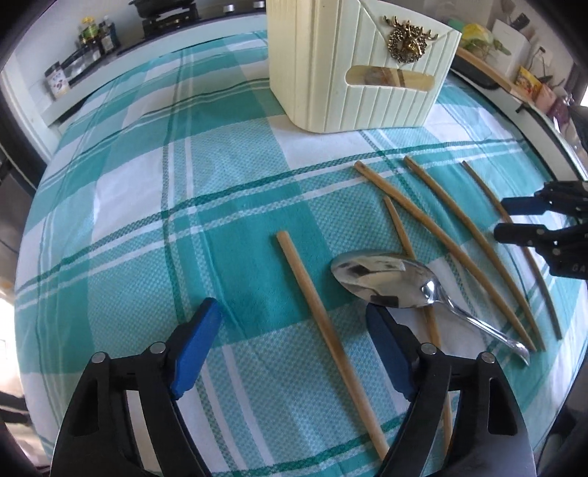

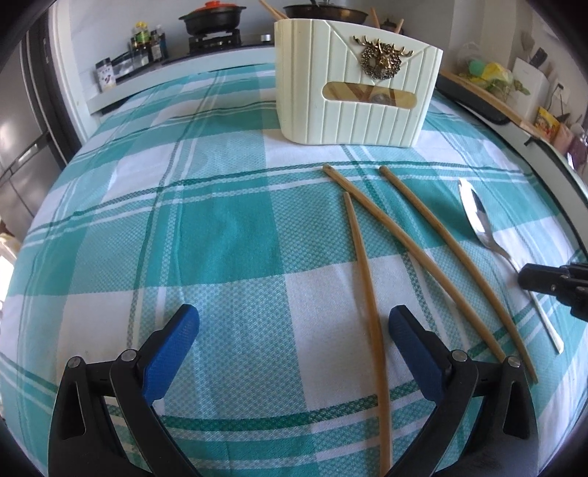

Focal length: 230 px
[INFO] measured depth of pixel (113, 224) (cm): 14.7
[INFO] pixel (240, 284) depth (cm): 12.1
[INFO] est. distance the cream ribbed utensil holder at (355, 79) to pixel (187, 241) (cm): 18.5
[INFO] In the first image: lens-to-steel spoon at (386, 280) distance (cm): 11.3
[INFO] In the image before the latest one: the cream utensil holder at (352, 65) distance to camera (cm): 12.2
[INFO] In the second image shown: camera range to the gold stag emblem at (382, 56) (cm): 12.9
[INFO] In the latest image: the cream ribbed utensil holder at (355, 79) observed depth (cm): 15.0
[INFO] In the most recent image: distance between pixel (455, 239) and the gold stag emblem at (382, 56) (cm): 15.9
